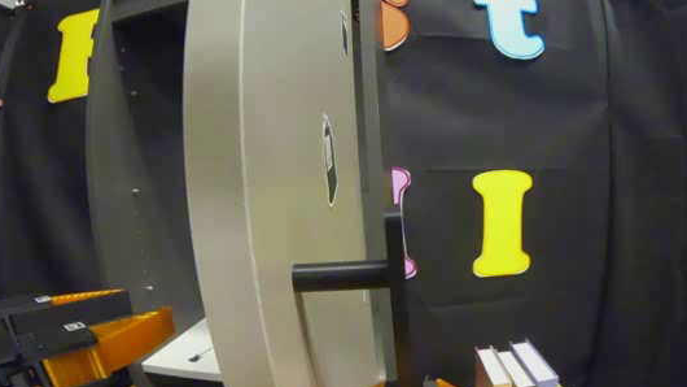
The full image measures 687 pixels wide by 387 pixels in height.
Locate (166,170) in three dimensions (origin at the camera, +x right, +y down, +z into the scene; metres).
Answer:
(-0.306, -0.044, 0.667)

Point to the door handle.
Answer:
(390, 291)

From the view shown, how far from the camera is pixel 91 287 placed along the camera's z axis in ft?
3.068

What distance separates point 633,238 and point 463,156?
547 mm

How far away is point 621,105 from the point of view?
0.970m

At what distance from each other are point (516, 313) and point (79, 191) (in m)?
1.242

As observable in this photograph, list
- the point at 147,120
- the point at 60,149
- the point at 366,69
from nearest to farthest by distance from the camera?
the point at 366,69 < the point at 147,120 < the point at 60,149

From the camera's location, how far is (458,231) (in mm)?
1031

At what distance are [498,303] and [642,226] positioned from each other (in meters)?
0.466

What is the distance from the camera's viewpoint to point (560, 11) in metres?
1.002

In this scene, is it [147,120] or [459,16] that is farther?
[459,16]

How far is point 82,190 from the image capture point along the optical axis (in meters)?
0.945

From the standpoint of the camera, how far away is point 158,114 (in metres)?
0.649

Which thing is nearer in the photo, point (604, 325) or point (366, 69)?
point (366, 69)

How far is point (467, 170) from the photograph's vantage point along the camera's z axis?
1.026m

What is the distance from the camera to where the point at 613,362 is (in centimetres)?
91.7

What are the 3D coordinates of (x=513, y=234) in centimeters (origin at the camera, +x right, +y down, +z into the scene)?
(45.0, 12.4, 102.5)

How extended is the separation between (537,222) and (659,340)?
1.652ft
